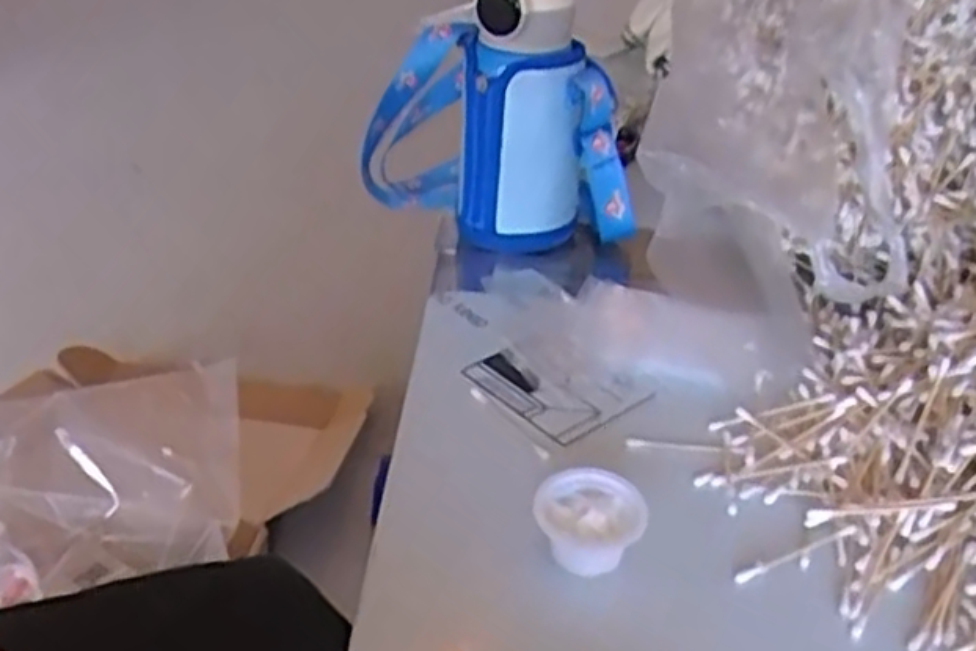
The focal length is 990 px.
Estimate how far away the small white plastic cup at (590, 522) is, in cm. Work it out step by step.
Edge pixels: (533, 514), (648, 514)
True size ≈ 5.8 cm
Size in pixels = 648 - 533 = 115 px
Distance = focal length · true size / size in pixels = 990 · 5.8 / 115 = 49.9 cm
